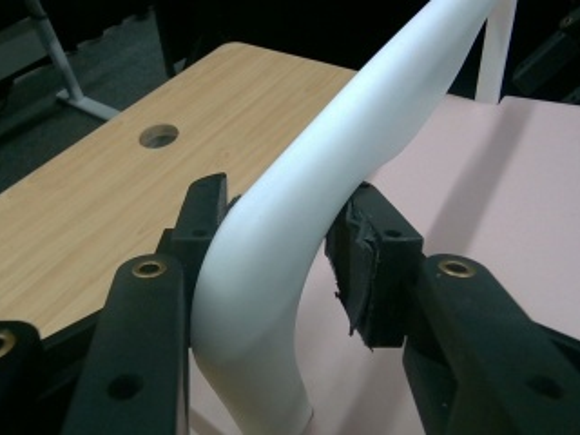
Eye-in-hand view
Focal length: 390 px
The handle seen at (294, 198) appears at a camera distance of 0.088 metres.
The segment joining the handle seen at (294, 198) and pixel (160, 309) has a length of 0.038 metres.
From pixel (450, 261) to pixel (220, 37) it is 1.576 metres.
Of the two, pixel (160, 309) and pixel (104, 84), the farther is pixel (104, 84).
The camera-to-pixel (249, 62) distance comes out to 0.589 metres.
